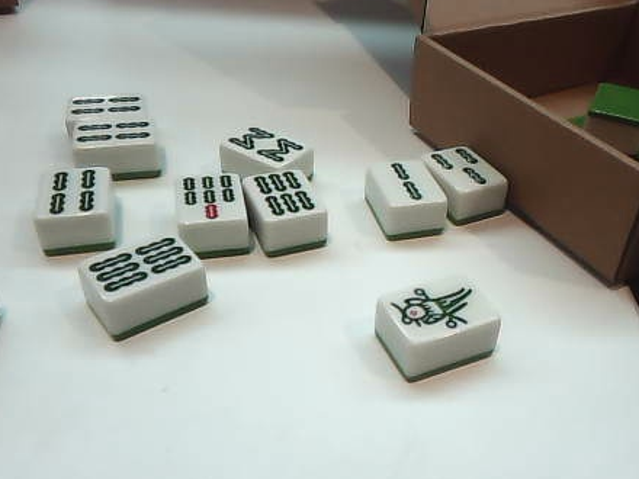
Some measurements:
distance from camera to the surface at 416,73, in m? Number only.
0.413
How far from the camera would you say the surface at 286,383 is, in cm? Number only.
26.1
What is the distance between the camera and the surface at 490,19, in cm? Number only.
44.3
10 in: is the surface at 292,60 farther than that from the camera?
yes
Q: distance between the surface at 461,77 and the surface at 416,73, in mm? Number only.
49
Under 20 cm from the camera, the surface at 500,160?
no
